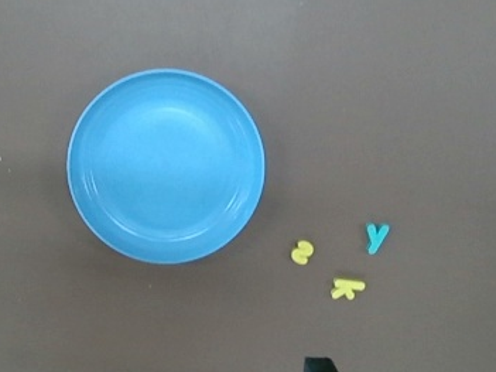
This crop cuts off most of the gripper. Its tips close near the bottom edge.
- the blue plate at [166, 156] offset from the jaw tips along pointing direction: 40.6 cm
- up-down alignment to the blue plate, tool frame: Up 3.4 cm
